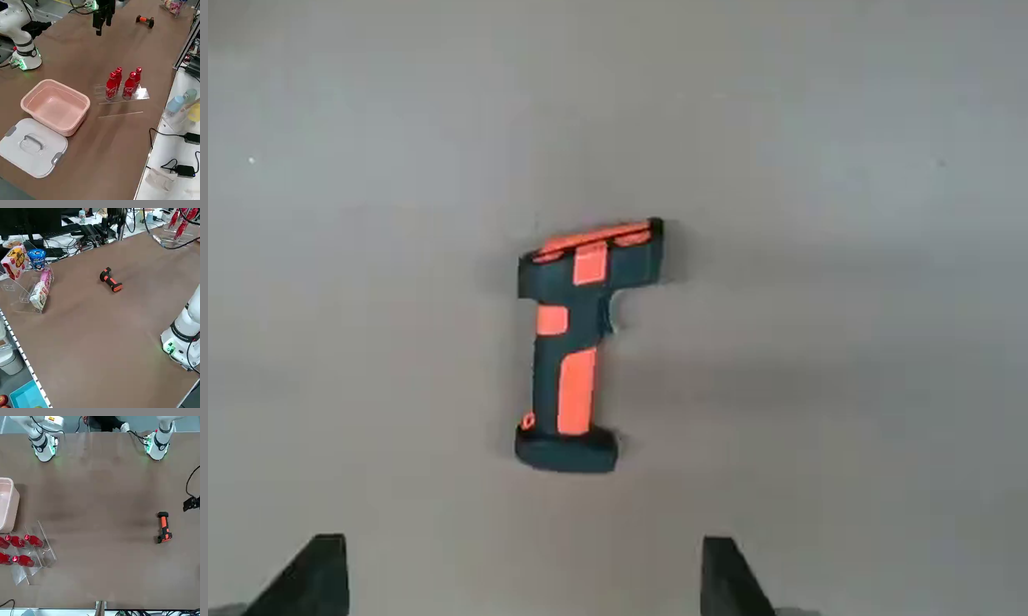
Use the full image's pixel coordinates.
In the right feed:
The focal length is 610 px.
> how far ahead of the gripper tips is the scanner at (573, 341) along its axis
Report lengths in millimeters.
277
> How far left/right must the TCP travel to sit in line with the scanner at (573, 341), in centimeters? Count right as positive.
1.3
